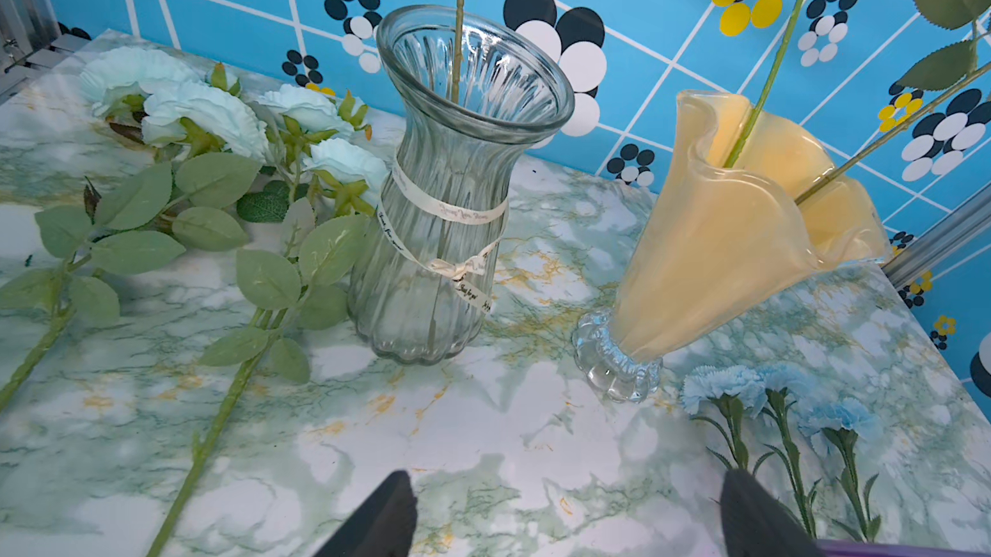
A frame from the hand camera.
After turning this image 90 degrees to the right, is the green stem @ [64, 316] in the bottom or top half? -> top
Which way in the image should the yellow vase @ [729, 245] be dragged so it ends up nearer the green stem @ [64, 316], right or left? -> left
